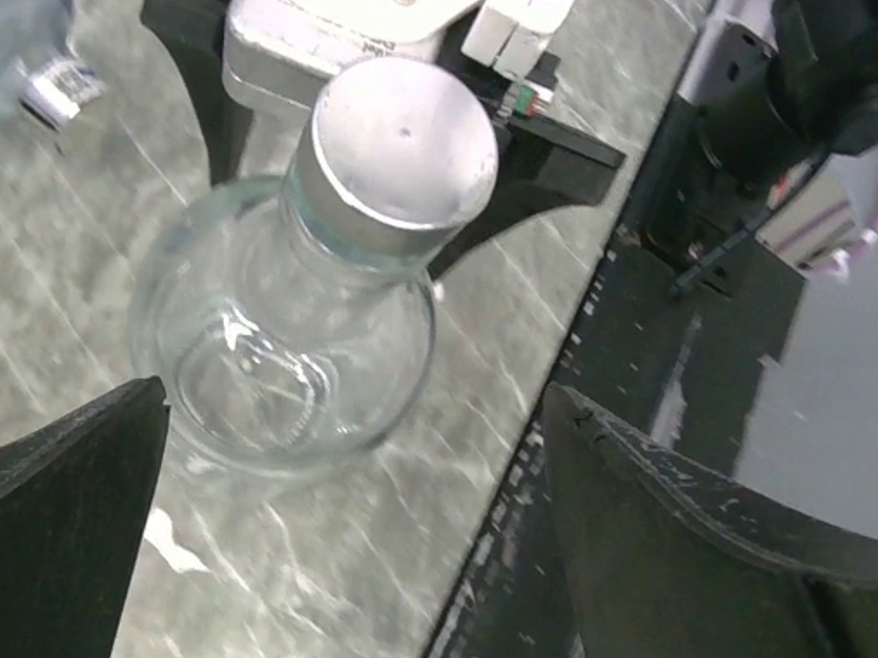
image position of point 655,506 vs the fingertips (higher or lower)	lower
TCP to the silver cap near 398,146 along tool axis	17 millimetres
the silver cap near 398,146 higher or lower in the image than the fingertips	higher
